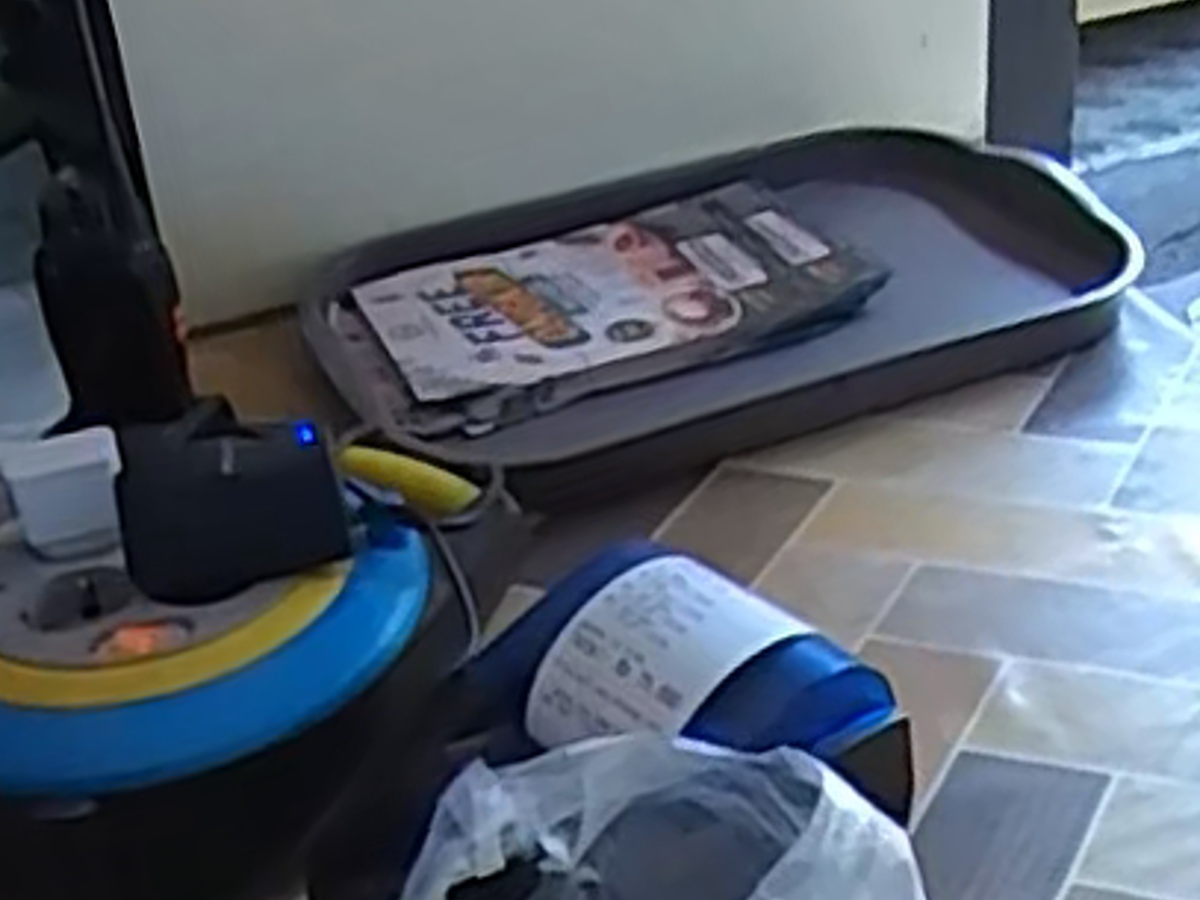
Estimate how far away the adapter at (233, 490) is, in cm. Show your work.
Opposite edges: (117, 502), (349, 504)
Physical size ≈ 7.6 cm
Size in the image = √((349 - 117)² + (504 - 502)²) = 232 px
Focal length ≈ 1780 px
Depth = focal length × physical size / size in the image = 1780 × 7.6 / 232 = 58.3 cm
